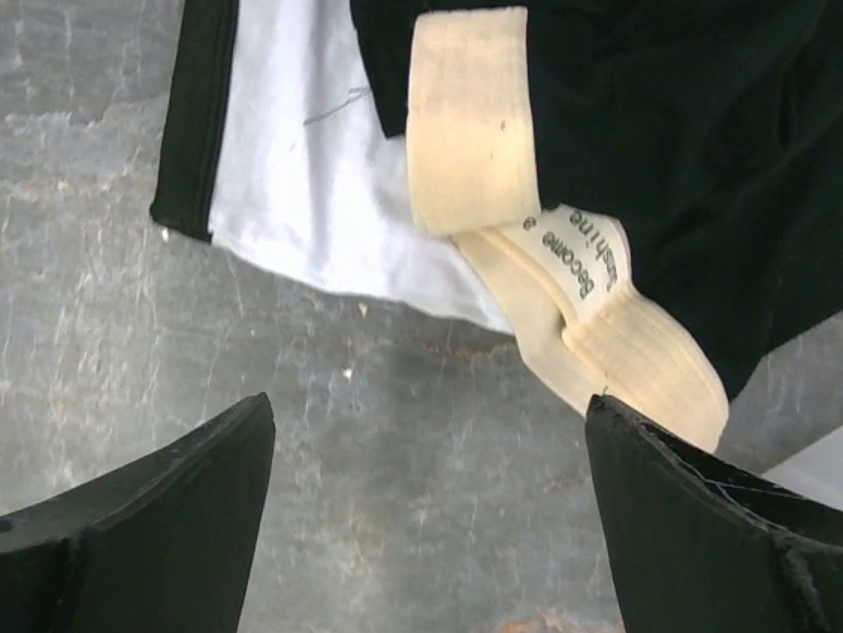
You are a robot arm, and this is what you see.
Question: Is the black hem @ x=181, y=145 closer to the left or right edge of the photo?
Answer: Left.

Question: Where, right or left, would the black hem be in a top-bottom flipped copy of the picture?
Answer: Left.

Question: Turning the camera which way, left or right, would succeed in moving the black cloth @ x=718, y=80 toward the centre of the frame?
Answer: Right.

